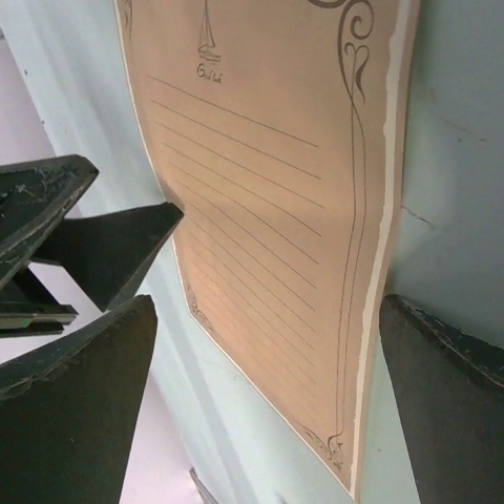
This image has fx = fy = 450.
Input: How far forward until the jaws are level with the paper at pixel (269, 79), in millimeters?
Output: 60
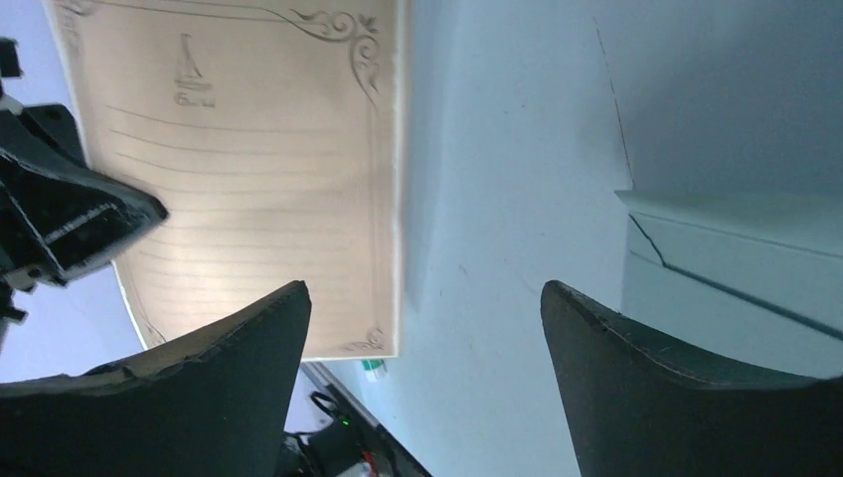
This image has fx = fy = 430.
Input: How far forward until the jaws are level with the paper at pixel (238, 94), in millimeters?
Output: 104
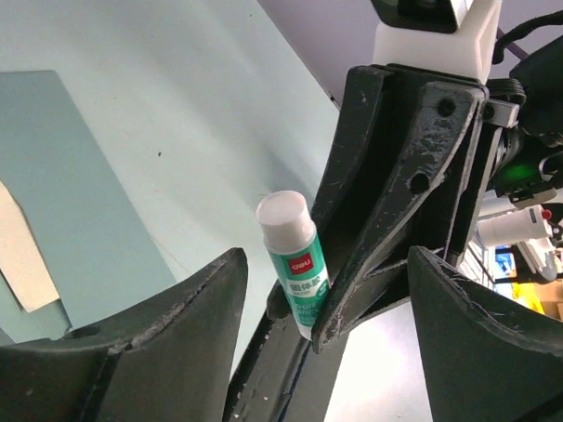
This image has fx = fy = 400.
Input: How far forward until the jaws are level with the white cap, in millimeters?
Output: 6
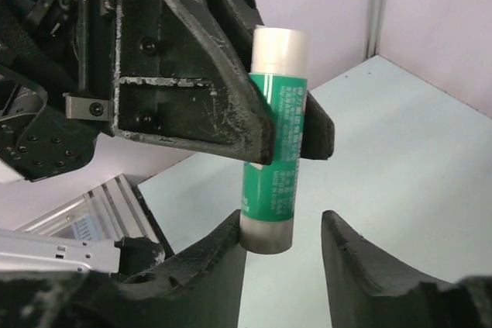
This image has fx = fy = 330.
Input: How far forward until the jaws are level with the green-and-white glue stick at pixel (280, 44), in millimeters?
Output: 11
